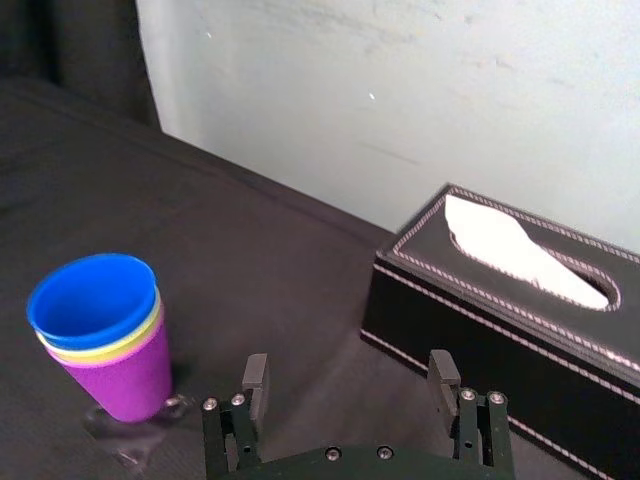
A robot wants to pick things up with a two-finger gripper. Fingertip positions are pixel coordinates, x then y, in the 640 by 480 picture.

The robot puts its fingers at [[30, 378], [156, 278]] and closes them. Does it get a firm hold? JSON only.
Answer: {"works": true}

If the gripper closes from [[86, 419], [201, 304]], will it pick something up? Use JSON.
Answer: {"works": false, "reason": "slips"}

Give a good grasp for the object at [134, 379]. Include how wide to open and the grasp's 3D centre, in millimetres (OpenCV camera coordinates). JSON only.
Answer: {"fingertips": [[26, 360], [177, 293]], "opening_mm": 85, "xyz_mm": [-127, 46, 231]}

